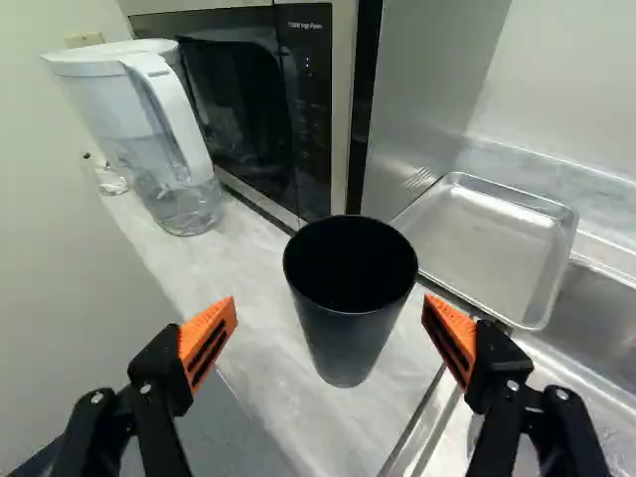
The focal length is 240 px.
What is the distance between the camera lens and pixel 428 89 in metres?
0.277

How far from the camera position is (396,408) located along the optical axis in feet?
0.776

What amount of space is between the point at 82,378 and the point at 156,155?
40.36 inches

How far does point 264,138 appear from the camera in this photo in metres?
0.308

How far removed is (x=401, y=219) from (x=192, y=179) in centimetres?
32.8

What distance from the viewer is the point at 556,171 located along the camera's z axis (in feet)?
1.418

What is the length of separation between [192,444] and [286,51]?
4.028 feet

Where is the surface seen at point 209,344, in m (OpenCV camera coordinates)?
(-0.071, 0.058, 0.144)

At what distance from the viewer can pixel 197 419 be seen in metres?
0.936

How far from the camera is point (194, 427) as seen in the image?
916mm

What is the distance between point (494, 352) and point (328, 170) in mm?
211

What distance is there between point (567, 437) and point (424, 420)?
17.6 cm

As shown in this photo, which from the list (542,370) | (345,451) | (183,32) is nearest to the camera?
(345,451)

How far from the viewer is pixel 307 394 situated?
0.816 ft

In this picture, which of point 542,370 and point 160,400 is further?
point 542,370

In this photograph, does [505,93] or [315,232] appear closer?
[315,232]

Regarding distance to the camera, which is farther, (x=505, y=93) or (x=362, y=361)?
(x=505, y=93)

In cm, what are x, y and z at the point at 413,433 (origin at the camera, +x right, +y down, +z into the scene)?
(8.2, 17.5, 22.2)

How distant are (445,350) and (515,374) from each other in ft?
0.131

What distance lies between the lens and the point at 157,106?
0.825 feet

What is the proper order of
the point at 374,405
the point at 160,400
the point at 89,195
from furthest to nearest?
the point at 89,195 → the point at 374,405 → the point at 160,400

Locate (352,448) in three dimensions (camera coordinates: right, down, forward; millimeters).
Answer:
(23, 183, 216)

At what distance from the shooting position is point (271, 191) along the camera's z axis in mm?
371
